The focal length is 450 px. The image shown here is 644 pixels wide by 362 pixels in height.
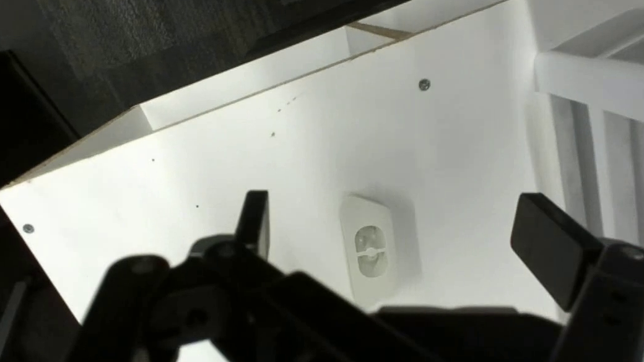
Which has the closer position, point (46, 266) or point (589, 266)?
point (589, 266)

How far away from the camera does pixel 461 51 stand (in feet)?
0.967

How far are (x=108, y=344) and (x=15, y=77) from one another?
114.3cm

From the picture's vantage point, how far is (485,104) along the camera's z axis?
0.309 meters

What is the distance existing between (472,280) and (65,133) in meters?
1.025

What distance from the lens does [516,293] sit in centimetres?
36.4

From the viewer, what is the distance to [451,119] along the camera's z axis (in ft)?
1.017

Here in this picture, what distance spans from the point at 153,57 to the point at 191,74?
93 millimetres

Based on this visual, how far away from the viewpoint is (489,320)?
95 mm

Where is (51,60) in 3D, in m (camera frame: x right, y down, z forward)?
(-0.629, -0.279, 1.031)

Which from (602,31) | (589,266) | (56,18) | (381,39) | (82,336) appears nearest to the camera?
(82,336)

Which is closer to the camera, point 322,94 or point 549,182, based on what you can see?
point 322,94

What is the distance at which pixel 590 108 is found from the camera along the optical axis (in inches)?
10.28

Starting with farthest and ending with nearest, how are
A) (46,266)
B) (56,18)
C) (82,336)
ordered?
(56,18)
(46,266)
(82,336)

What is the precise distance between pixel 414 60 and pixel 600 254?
0.199 metres

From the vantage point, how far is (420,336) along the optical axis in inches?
3.37

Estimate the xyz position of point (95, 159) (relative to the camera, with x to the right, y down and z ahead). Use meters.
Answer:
(-0.152, -0.014, 0.300)

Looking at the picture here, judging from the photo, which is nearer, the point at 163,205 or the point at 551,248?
the point at 551,248

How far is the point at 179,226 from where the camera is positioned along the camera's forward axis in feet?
1.057

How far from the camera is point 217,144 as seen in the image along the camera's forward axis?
30.3cm

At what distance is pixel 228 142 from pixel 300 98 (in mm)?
57

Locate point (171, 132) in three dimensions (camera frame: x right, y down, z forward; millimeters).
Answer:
(-100, -32, 298)

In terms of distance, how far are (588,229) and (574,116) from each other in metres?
0.083
